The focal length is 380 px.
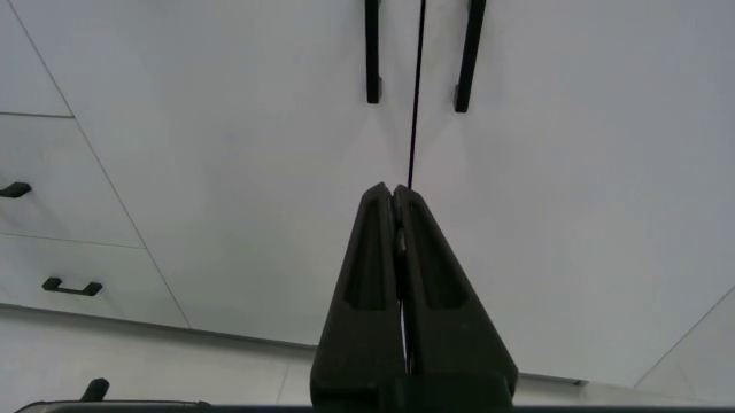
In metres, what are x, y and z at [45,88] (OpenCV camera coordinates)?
(-0.347, -0.132, 0.404)

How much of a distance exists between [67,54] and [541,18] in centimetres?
44.2

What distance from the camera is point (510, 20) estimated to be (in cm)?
29.4

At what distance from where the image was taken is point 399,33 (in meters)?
0.316

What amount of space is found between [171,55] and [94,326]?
71.6 cm

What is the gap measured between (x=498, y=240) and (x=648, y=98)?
199mm

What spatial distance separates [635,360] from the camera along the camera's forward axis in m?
0.558

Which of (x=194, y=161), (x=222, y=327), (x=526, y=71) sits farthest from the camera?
(x=222, y=327)

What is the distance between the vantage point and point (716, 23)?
0.278m

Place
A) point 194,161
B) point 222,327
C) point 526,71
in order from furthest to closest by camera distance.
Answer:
point 222,327 > point 194,161 > point 526,71

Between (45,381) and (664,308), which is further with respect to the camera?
(45,381)

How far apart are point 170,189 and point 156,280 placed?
215 mm

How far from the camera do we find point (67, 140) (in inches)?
17.58

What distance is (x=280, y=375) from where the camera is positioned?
0.716 meters

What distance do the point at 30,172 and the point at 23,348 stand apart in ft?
1.673

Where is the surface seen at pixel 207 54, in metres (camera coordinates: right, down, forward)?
(-0.150, -0.146, 0.351)

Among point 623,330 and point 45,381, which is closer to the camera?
point 623,330

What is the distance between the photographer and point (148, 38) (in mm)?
349

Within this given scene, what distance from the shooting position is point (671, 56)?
29.5cm

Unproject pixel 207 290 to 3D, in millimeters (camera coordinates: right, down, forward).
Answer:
(-256, 128, 603)

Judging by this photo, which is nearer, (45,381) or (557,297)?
(557,297)

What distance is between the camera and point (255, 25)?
1.076 ft

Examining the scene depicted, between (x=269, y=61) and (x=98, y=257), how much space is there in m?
0.466
